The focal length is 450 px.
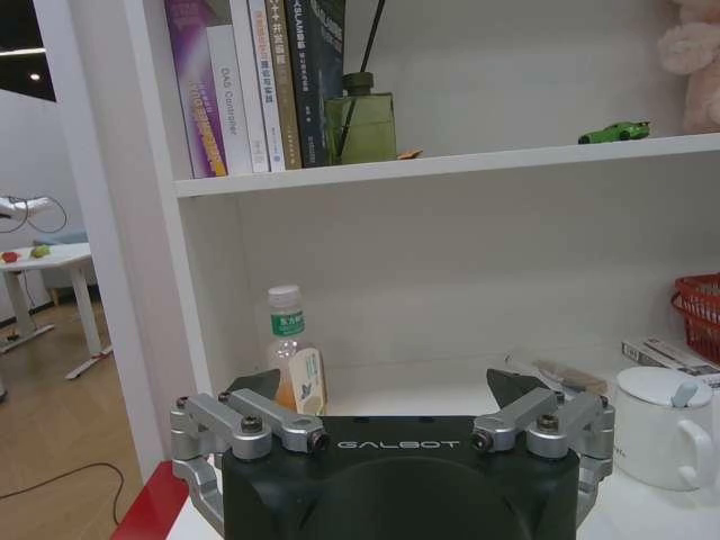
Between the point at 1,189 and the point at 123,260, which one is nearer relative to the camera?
the point at 123,260

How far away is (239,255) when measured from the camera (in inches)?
27.94

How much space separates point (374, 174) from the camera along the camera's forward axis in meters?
0.48

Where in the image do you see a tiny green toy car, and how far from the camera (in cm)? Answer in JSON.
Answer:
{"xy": [613, 133], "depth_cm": 55.2}

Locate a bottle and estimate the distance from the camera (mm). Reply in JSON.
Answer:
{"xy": [295, 361], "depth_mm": 546}

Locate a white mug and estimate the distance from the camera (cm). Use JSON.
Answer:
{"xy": [664, 424], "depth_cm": 42.8}

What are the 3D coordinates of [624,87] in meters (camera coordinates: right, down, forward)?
(0.412, -0.297, 0.688)

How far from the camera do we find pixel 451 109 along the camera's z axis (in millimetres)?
695

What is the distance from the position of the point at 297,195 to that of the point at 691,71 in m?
0.59

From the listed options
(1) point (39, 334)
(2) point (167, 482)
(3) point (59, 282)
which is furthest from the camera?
(3) point (59, 282)

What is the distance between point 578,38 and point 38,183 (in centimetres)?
523.0

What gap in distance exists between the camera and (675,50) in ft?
1.92

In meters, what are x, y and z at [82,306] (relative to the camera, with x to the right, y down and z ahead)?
(-1.832, 0.197, 2.882)

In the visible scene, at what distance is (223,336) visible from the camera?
23.73 inches

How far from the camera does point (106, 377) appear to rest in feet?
8.86

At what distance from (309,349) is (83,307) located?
2925mm

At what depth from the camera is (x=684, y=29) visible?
1.893ft

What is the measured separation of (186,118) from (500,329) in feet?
1.94

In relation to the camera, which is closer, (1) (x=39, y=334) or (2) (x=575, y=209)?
(2) (x=575, y=209)

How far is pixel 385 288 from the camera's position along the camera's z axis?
76.1 cm
